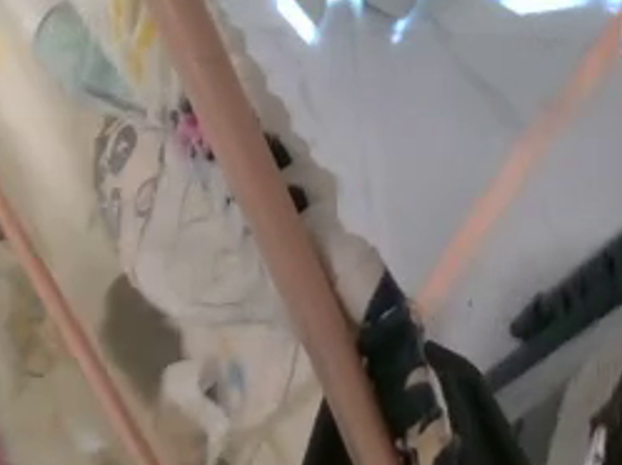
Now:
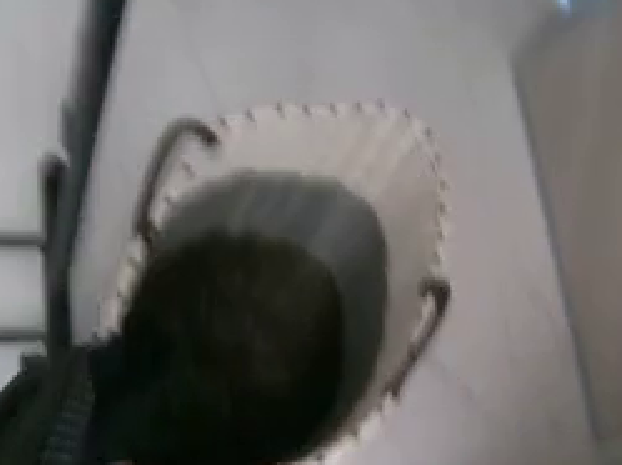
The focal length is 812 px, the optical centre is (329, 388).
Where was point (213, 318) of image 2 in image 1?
out of view
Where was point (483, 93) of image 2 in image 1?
out of view
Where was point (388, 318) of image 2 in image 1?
out of view
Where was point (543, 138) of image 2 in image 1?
out of view
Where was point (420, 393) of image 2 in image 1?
out of view
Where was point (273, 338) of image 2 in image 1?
out of view
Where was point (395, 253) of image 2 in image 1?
out of view
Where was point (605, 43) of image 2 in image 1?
out of view
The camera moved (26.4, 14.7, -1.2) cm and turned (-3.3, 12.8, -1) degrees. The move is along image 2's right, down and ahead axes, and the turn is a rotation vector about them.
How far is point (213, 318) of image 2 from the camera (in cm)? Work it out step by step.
Match in image 1: out of view, so can't triangulate
Depth: about 124.3 cm
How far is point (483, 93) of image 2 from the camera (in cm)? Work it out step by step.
Match in image 1: out of view, so can't triangulate
Depth: about 155.7 cm
